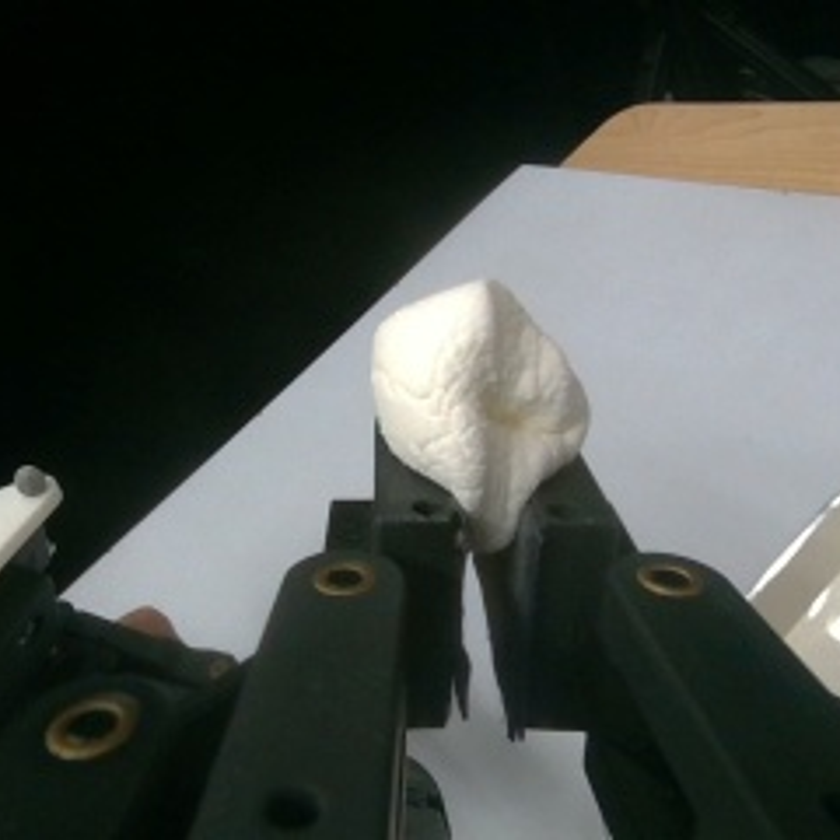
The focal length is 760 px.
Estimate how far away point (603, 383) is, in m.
0.346
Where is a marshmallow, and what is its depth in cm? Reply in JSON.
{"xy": [477, 393], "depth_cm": 8.8}
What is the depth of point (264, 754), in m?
0.052
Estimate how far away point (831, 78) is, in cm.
133.0
